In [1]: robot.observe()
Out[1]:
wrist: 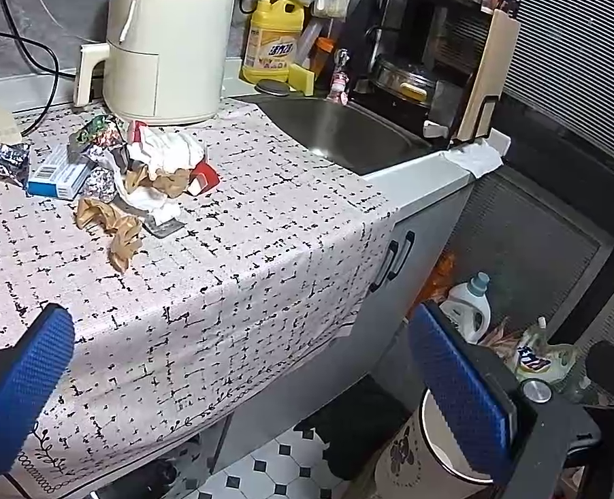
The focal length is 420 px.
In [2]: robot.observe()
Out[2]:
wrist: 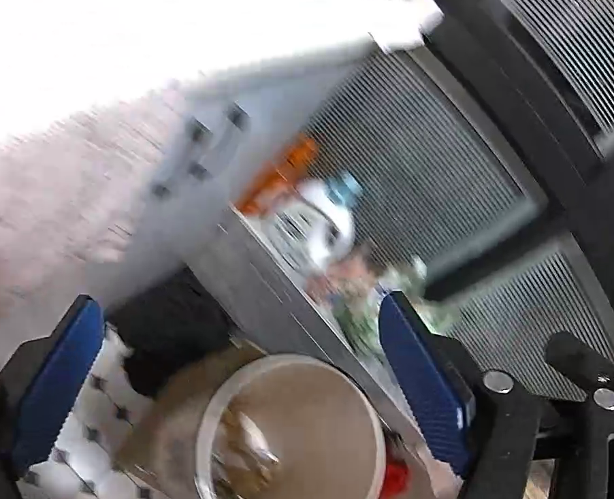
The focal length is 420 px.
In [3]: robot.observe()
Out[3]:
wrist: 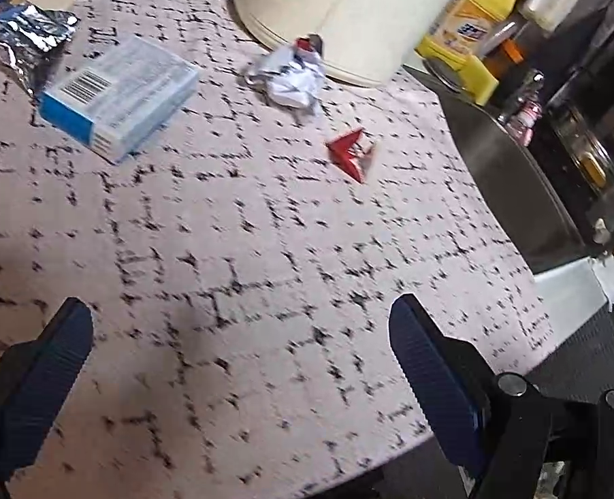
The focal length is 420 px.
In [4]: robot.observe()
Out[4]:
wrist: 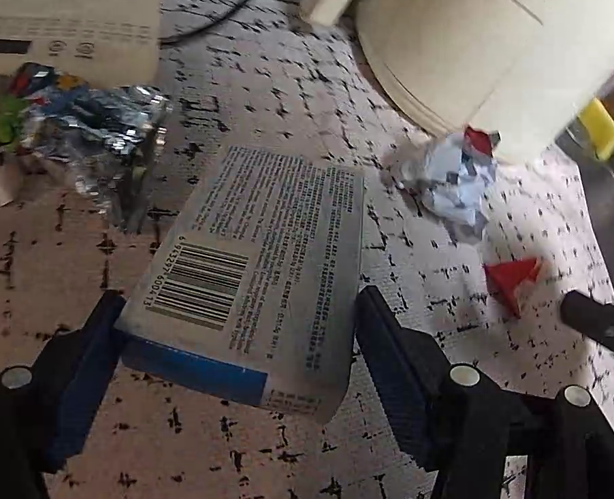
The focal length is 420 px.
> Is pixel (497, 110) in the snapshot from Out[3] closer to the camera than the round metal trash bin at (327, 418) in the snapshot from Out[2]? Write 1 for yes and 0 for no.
0
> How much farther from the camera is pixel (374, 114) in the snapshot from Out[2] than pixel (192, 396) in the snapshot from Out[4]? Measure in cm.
65.0
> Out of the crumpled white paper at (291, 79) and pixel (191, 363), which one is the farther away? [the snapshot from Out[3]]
crumpled white paper at (291, 79)
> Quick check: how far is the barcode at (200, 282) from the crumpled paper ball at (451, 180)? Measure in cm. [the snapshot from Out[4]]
18.4
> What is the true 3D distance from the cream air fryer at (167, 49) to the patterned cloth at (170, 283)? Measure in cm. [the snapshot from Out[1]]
39.5
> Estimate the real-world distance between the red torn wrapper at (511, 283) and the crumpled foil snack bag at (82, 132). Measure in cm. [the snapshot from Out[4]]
26.8
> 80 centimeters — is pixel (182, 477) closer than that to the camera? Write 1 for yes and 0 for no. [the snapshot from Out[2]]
1
